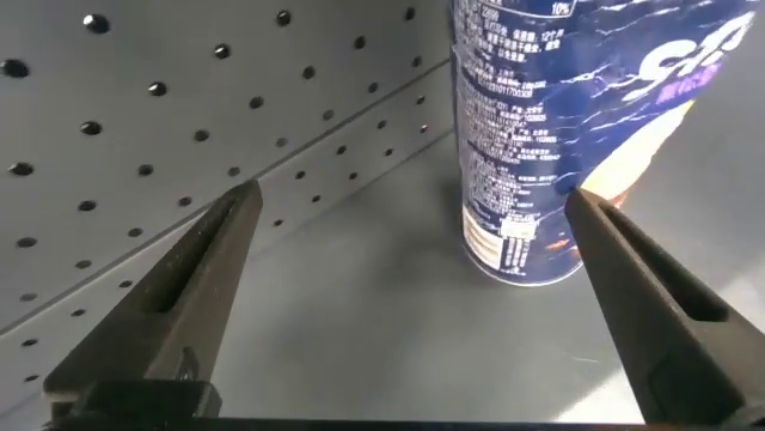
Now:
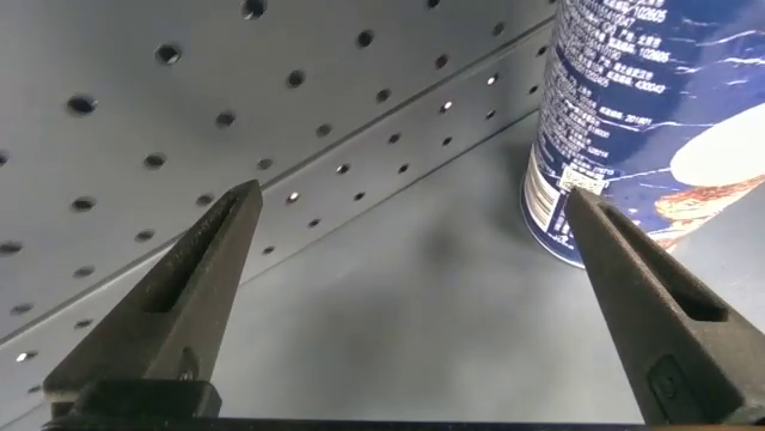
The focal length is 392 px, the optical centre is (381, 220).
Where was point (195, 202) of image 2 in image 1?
[176, 203]
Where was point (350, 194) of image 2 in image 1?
[308, 197]
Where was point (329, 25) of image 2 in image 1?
[280, 64]
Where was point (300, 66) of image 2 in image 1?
[260, 94]
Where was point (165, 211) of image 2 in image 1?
[152, 211]
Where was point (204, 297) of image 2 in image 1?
on the gripper
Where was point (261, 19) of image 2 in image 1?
[229, 59]
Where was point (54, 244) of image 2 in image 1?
[61, 239]
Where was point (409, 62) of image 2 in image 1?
[346, 89]
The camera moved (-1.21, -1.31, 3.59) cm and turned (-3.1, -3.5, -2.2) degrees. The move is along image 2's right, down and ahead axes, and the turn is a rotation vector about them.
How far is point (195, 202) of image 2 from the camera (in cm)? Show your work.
Match in image 1: (176, 203)
Lens distortion: small
With the camera's turn undone = (176, 203) rotated by (3.1, 3.5, 2.2) degrees = (206, 175)
Shift in y = 175 - 202 = -27 px
Pixels from centre = 175 - 220 = -45 px
Depth = (focal length * move down - pixels from centre * move ahead) / shift = (392 * (-1.31) - (-45) * 3.59) / (-27) = (-513.52 - (-161.55)) / (-27) = -351.97 / (-27) = 13.0 cm
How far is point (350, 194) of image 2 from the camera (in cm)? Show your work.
Match in image 1: (308, 197)
Lens distortion: small
With the camera's turn undone = (308, 197) rotated by (3.1, 3.5, 2.2) degrees = (334, 174)
Shift in y = 174 - 194 = -20 px
Pixels from centre = 174 - 220 = -46 px
Depth = (focal length * move down - pixels from centre * move ahead) / shift = (392 * (-1.31) - (-46) * 3.59) / (-20) = (-513.52 - (-165.14)) / (-20) = -348.38 / (-20) = 17.4 cm
